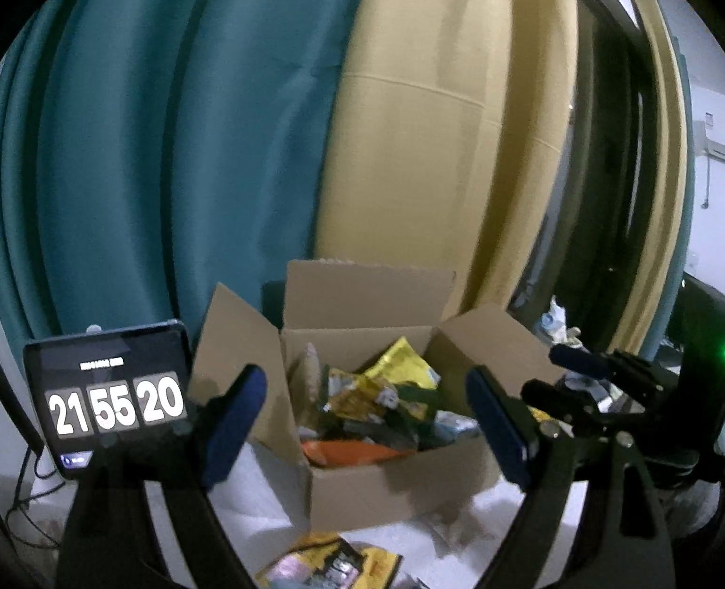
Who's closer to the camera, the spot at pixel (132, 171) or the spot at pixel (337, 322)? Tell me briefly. Going with the spot at pixel (132, 171).
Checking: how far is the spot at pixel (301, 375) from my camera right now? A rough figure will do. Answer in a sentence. I'd say 381 mm.
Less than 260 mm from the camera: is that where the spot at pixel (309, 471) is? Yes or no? Yes
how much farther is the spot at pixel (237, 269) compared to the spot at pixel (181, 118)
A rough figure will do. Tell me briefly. About 149 mm further away.
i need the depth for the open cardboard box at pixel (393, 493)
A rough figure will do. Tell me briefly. Approximately 232 mm.
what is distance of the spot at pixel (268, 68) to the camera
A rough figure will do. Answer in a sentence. That's 252 mm.
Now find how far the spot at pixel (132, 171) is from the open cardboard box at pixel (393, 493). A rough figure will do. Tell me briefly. approx 439 mm
